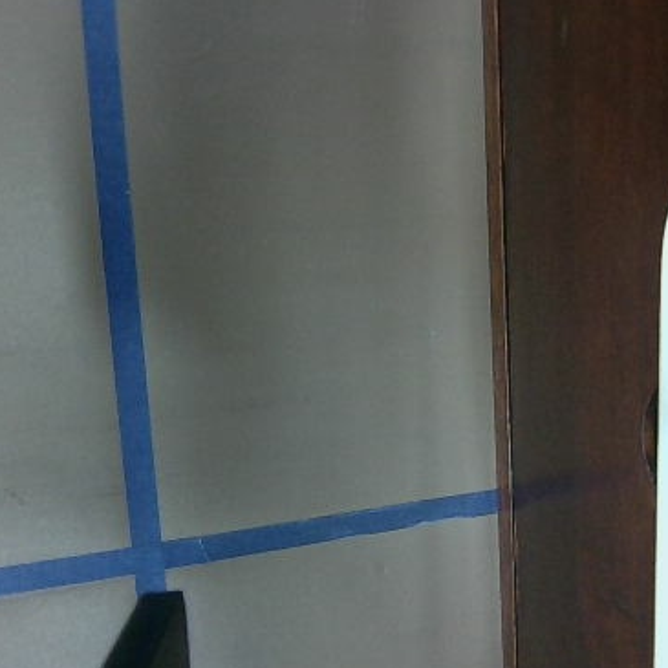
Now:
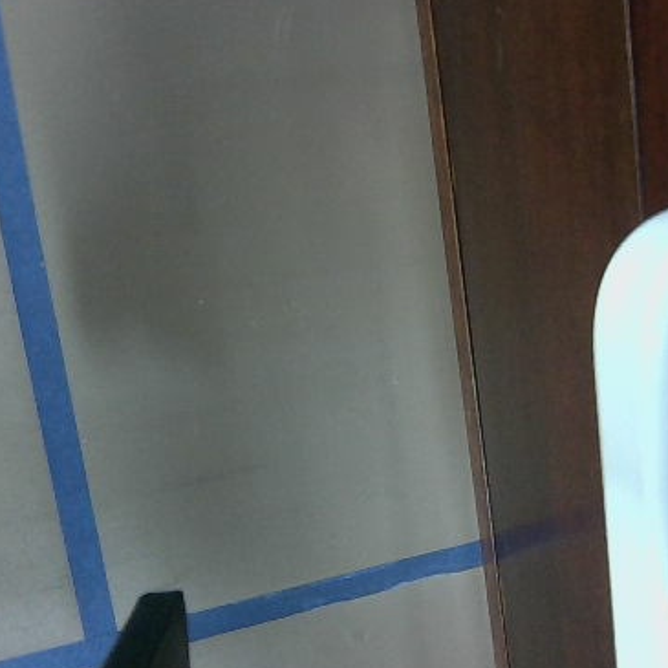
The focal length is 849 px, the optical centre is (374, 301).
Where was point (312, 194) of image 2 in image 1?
[373, 152]
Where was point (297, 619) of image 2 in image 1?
[325, 546]
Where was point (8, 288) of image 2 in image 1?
[94, 211]
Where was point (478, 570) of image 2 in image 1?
[493, 516]
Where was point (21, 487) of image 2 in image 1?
[87, 397]
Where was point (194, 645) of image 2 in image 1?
[230, 561]
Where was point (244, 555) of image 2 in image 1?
[282, 481]
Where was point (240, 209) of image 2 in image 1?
[308, 159]
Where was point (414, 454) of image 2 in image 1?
[444, 402]
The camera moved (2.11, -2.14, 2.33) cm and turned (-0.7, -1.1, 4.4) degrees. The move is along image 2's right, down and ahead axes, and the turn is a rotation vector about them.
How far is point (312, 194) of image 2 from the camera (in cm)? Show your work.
Same point in image 1: (373, 152)
Lens distortion: small
With the camera's turn undone = (373, 152) rotated by (0.7, 1.1, -4.4) degrees = (377, 141)
Shift in x = 377 - 312 = 65 px
Pixels from centre = 377 - 374 = 3 px
Depth = (focal length × move right - pixels from centre × move ahead) / shift = (849 × 2.11 - 3 × 2.33) / 65 = (1791.39 - 6.99) / 65 = 1784.4 / 65 = 27.5 cm
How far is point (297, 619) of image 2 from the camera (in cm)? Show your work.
Same point in image 1: (325, 546)
Lens distortion: small
With the camera's turn undone = (325, 546) rotated by (0.7, 1.1, -4.4) degrees = (360, 537)
Shift in y = 537 - 619 = -82 px
Pixels from centre = 537 - 301 = 236 px
Depth = (focal length × move down - pixels from centre × move ahead) / shift = (849 × (-2.14) - 236 × 2.33) / (-82) = (-1816.86 - 549.88) / (-82) = -2366.74 / (-82) = 28.9 cm
